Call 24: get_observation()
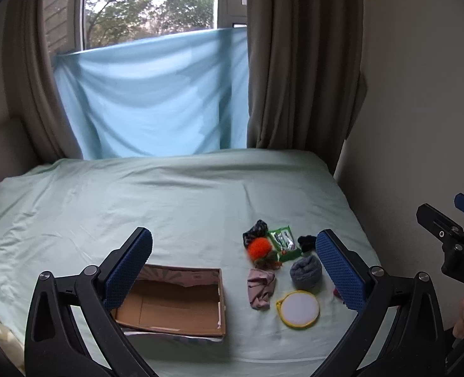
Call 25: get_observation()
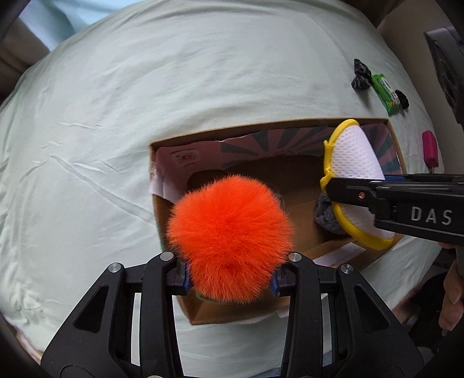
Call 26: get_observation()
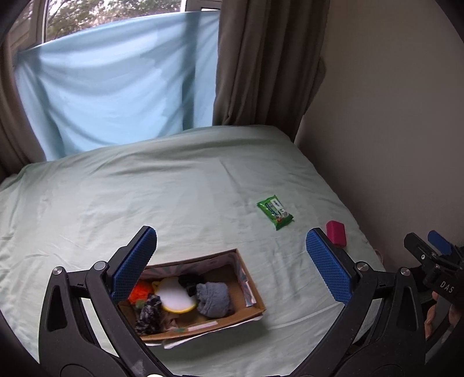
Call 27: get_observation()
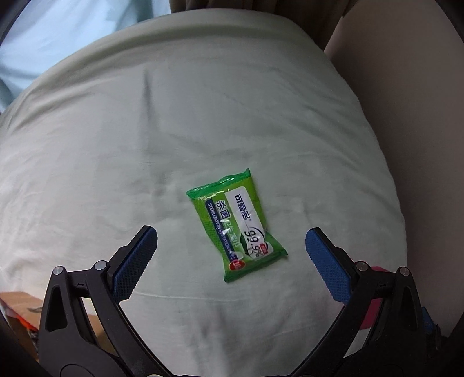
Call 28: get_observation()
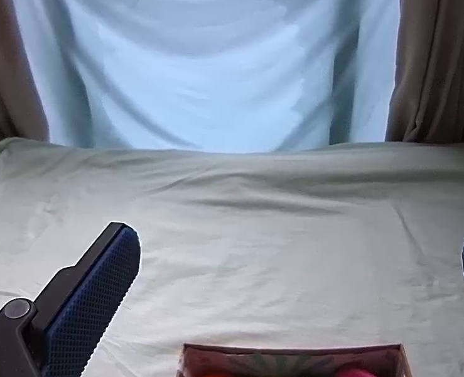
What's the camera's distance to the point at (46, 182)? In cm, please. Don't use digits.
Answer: one hundred two centimetres
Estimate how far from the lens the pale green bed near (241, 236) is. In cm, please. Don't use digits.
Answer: eighty-three centimetres
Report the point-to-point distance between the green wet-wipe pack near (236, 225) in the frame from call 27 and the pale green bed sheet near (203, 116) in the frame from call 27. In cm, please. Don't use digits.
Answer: sixteen centimetres
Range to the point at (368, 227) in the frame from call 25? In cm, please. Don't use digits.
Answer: twelve centimetres
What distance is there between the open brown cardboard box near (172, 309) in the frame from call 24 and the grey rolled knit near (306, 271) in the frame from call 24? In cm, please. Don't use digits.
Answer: thirty-five centimetres
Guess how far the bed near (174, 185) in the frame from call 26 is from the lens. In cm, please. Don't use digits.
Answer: sixty-three centimetres
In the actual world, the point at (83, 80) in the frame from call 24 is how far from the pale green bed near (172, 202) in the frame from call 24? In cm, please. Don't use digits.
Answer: eighty-five centimetres
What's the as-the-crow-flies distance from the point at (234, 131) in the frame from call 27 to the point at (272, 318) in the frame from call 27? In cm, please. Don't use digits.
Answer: twenty-six centimetres
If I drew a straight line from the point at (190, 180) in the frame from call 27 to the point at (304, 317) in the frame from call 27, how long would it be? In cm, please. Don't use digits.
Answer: twenty-five centimetres
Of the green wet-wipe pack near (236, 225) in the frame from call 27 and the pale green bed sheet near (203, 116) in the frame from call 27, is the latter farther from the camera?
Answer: yes
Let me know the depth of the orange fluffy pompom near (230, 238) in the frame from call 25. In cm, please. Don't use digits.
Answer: eight centimetres
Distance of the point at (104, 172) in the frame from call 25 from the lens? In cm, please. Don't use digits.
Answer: twenty-five centimetres
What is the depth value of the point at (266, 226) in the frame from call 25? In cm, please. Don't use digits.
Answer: eight centimetres
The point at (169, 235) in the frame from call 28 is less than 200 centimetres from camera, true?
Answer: yes
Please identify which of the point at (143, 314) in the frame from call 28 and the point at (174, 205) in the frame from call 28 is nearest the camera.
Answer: the point at (143, 314) in the frame from call 28
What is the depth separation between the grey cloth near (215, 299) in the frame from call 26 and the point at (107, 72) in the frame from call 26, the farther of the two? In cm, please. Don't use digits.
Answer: twenty-three centimetres
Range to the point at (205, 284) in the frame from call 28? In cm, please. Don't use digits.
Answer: seventy-three centimetres
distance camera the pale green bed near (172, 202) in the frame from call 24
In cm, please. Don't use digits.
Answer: seventy-three centimetres
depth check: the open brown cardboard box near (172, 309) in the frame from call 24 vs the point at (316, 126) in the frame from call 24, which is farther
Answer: the point at (316, 126) in the frame from call 24
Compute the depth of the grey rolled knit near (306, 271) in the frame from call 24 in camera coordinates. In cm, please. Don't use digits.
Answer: forty-four centimetres
